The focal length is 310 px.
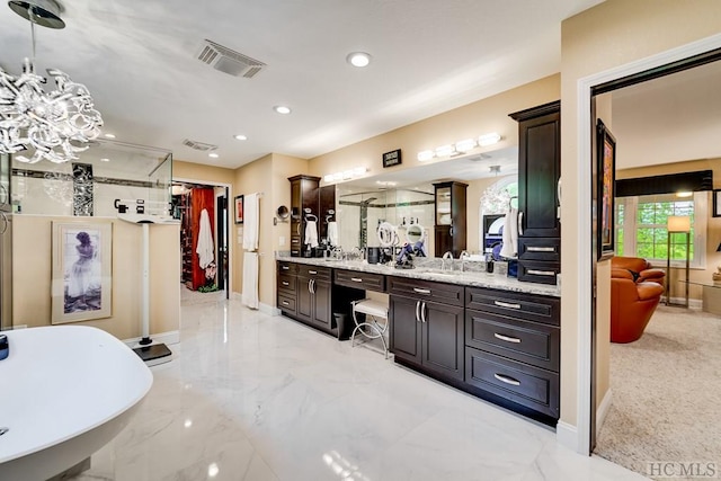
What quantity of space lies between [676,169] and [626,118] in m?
3.58

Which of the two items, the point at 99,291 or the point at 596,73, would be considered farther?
the point at 99,291

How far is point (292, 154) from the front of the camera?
5148mm

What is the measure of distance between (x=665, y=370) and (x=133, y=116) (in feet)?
20.2

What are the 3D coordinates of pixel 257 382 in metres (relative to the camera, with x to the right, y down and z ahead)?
(-0.92, 1.26, 2.72)

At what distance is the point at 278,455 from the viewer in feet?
5.94

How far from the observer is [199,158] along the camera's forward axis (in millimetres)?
5309

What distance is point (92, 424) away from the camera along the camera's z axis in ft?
3.76

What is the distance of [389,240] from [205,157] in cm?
355

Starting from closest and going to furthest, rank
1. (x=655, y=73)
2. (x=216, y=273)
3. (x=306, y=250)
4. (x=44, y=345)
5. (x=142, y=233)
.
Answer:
(x=655, y=73)
(x=44, y=345)
(x=142, y=233)
(x=306, y=250)
(x=216, y=273)

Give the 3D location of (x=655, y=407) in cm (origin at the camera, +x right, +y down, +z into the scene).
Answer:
(226, 128, 234)

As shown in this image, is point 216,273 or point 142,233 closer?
point 142,233

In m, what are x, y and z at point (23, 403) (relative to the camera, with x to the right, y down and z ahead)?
(-2.03, 0.99, 1.84)

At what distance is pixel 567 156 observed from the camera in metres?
1.90

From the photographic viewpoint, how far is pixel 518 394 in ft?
7.13

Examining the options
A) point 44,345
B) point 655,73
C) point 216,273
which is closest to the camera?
point 655,73

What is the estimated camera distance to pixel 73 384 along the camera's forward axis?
6.43 feet

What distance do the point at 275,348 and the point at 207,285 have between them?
4.73 m

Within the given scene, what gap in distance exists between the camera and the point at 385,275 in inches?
126

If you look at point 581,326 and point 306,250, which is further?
point 306,250

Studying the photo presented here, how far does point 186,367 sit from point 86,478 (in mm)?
1447

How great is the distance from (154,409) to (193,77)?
269 cm

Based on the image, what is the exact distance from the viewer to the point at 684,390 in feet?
8.50
